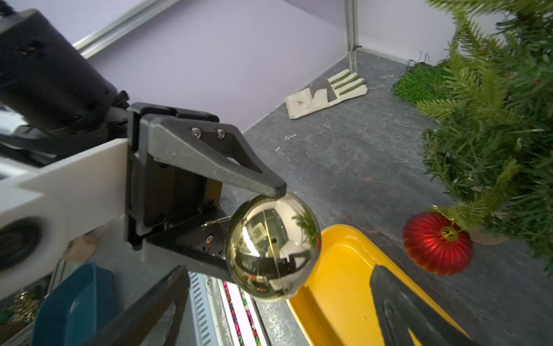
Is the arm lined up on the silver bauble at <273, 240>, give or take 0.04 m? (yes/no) Yes.
